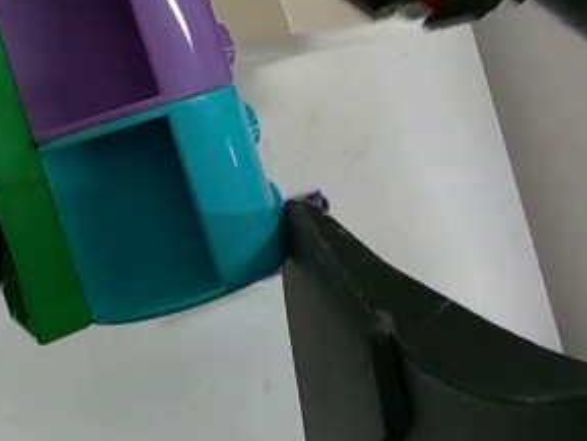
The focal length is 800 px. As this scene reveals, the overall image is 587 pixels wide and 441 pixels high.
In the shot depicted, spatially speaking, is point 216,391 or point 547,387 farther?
point 216,391

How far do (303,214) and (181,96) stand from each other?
0.03 metres

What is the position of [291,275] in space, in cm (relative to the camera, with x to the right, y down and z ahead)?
(-0.1, 1.0, 14.5)

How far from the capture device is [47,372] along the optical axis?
0.30m

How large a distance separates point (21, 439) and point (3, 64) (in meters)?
0.20

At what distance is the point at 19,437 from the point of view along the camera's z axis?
0.28 m

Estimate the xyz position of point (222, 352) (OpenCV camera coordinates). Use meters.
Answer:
(-0.034, 0.061, 0.382)

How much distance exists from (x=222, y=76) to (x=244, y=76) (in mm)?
326

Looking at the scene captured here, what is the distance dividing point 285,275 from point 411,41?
1.782 ft

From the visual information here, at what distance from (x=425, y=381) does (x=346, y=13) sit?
1.245 ft

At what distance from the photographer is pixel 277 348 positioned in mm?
420

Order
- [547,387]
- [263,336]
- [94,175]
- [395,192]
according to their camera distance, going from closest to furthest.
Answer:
[547,387] < [94,175] < [263,336] < [395,192]

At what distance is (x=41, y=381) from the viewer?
0.29 meters

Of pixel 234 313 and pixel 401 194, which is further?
pixel 401 194

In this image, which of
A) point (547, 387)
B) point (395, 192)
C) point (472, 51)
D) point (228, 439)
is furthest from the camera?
point (472, 51)

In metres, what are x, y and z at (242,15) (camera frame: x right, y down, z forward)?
(-0.024, -0.098, 0.371)

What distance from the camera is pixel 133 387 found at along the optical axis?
331 millimetres

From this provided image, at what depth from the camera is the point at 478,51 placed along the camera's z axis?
79.7cm

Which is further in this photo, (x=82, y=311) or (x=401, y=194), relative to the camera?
(x=401, y=194)

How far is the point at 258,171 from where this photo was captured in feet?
0.44

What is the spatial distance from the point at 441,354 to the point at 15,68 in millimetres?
81

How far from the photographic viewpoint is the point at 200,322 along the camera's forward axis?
0.37m

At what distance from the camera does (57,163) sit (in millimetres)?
126
